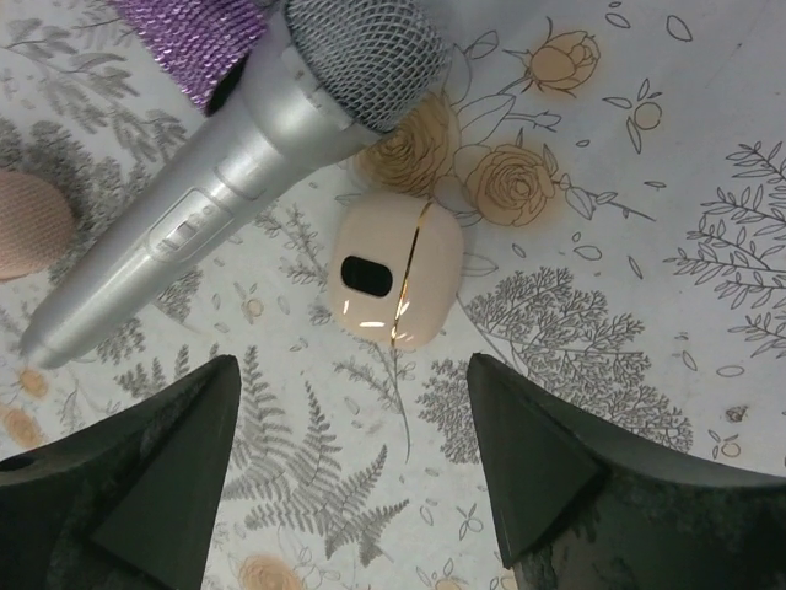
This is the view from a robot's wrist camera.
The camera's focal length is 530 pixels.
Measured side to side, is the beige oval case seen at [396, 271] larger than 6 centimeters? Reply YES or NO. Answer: NO
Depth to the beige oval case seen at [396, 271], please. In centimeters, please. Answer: 17.4 centimeters
